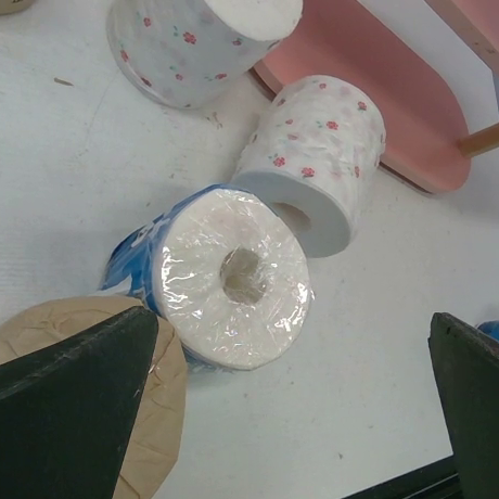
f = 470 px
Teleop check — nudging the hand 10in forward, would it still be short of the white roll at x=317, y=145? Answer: nope
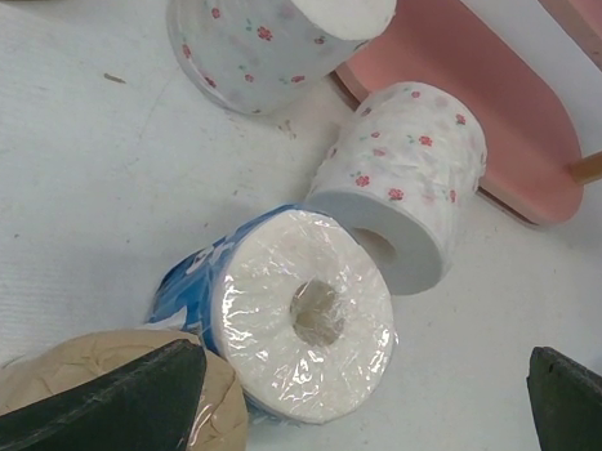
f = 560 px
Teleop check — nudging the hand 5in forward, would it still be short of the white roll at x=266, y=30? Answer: yep
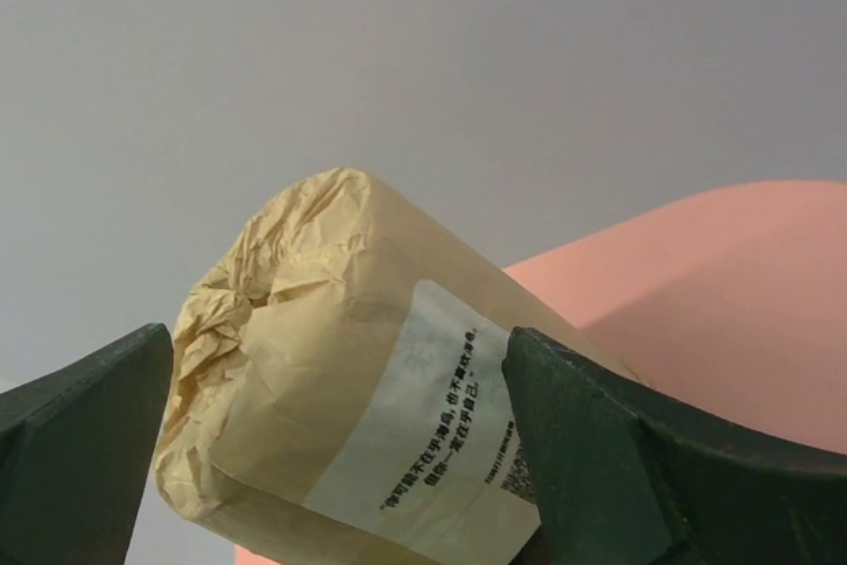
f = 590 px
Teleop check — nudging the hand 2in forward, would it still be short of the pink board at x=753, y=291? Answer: nope
